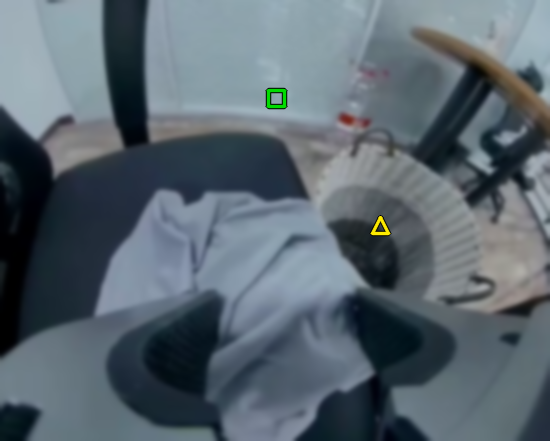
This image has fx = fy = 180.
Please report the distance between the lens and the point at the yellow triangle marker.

Approx. 585 mm.

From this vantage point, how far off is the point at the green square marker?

Approx. 1001 mm.

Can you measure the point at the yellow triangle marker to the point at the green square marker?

Approx. 986 mm.

